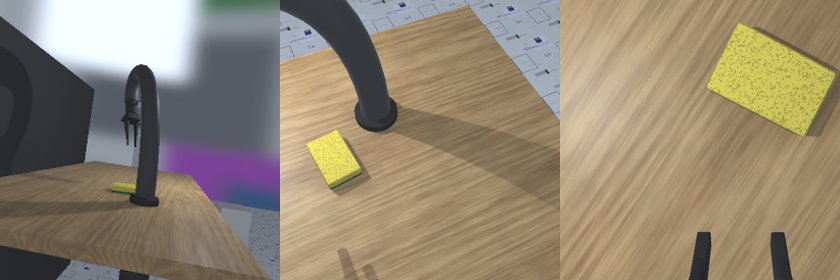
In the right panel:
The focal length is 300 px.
Tell me if the tool tip is pointed at the sponge at (771, 80) with no more than 2 cm of miss.
a) No
b) Yes
-> a
Estimate how far from the lens the sponge at (771, 80) is.
a) 80.4 cm
b) 47.3 cm
c) 27.8 cm
-> c
